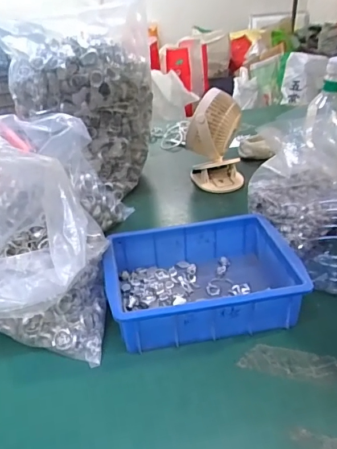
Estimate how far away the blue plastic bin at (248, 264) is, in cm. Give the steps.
Edge pixels: (107, 302), (306, 269)
Physical span: about 27.9 cm
Apparent span = sqrt((306 - 107)^2 + (302 - 269)^2) = 202 px
Focal length: about 420 px
Depth = focal length * physical span / apparent span = 420 * 27.9 / 202 = 58.0 cm
